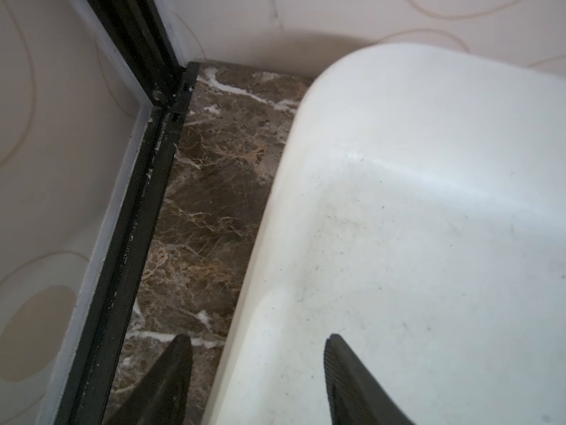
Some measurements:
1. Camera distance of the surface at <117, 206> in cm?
That's 19.5 cm.
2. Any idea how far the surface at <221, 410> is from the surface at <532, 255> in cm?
About 22.0 cm apart.
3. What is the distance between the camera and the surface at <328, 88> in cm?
About 11.0 cm.
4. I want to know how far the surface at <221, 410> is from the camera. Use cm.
Its depth is about 13.6 cm.
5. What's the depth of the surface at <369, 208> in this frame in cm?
Looks like 17.1 cm.
